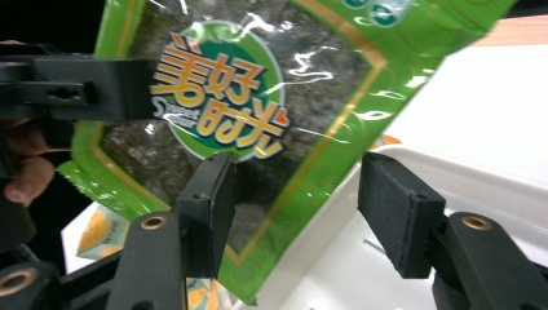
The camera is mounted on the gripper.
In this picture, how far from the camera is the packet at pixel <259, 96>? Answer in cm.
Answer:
10 cm
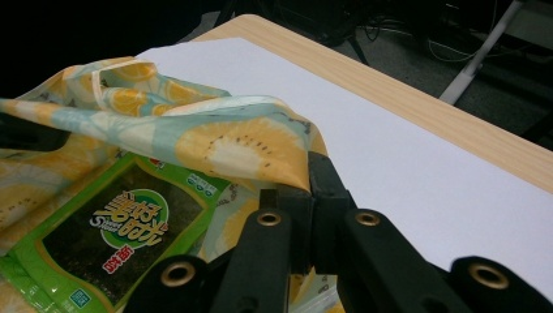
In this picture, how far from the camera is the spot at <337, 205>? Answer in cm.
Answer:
8 cm
